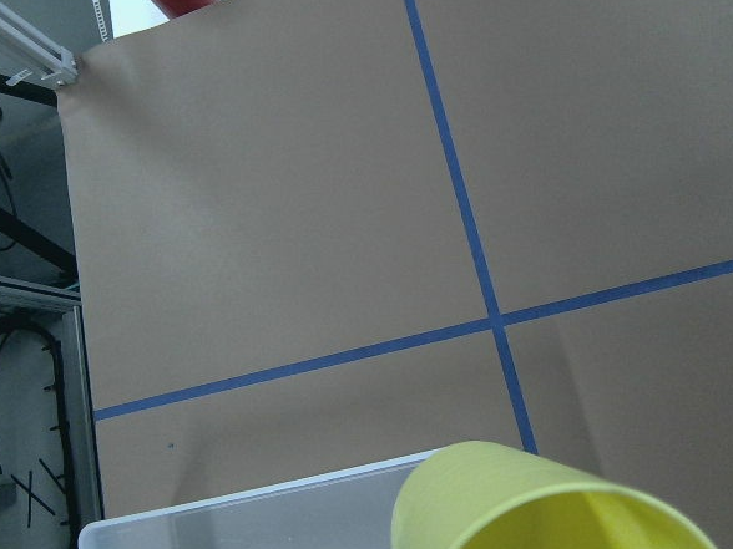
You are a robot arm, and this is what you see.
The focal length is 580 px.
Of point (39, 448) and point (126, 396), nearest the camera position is point (126, 396).
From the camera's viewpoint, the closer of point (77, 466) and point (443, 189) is point (443, 189).
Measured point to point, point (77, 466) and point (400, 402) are 1169mm apart.
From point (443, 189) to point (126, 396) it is 358mm.
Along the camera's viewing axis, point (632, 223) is 474mm out.
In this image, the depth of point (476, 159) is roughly 516mm.
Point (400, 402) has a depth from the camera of 493mm.
